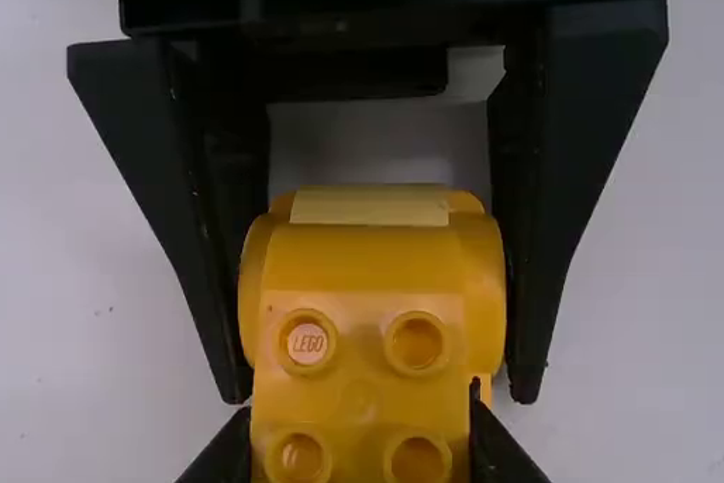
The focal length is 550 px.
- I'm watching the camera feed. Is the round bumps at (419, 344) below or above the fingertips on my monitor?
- Above.
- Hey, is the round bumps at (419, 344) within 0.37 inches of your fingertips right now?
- No.
